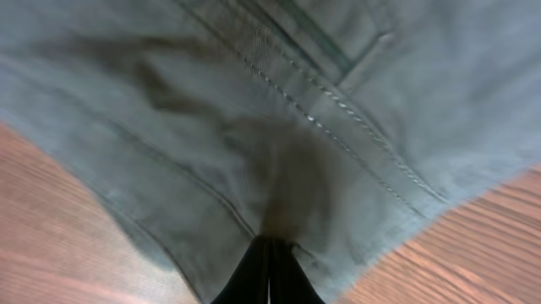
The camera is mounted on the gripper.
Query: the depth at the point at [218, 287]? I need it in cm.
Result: About 11.5 cm.
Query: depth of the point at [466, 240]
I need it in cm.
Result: 18.9 cm.
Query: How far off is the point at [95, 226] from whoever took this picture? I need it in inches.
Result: Estimated at 7.4 in.
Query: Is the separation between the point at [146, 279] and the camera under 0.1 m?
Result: no
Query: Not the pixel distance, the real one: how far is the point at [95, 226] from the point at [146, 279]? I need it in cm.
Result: About 5.8 cm, straight-line.
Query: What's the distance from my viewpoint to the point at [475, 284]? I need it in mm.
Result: The point at [475, 284] sits about 208 mm away.
